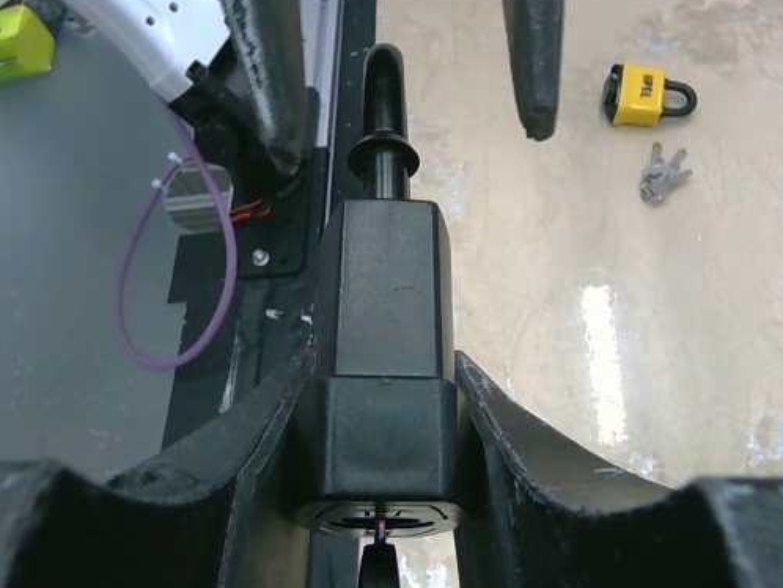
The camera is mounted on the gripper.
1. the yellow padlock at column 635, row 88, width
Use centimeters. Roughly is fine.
approx. 5cm
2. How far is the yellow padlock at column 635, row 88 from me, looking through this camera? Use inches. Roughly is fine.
approx. 19in
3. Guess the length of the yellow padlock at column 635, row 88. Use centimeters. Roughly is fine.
approx. 7cm
